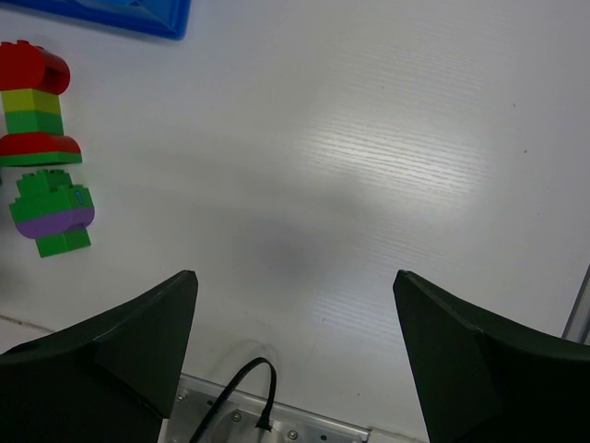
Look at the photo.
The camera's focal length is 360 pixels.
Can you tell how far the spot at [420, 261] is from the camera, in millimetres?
roughly 329 mm
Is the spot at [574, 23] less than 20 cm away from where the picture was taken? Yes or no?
no
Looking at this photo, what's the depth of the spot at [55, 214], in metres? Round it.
roughly 0.34 m
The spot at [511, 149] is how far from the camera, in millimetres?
roughly 306 mm
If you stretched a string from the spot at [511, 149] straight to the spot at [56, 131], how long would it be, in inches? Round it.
roughly 16 in
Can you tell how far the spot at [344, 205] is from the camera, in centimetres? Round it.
roughly 33 cm
